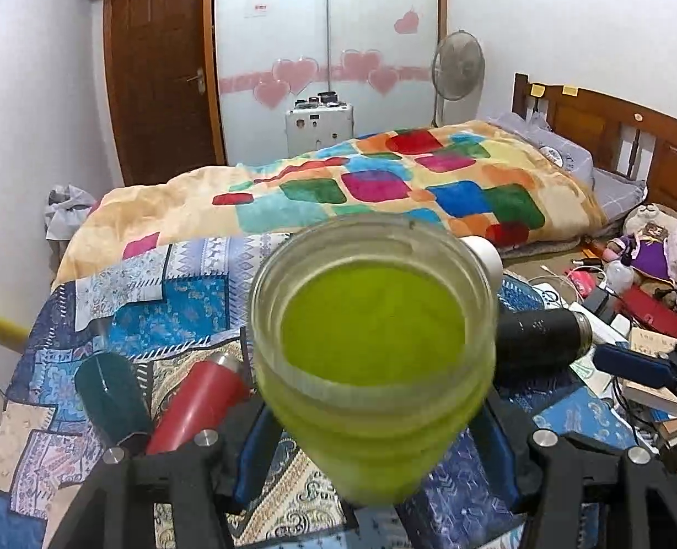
farthest of the spot at column 563, row 26 and the spot at column 543, row 68: the spot at column 543, row 68
sensor-to-spot at column 501, row 542 distance: 6.4 in
depth order the spot at column 286, row 164 vs the spot at column 530, row 299 - farther: the spot at column 286, row 164
the spot at column 608, row 247 distance from viewpoint: 31.3 in
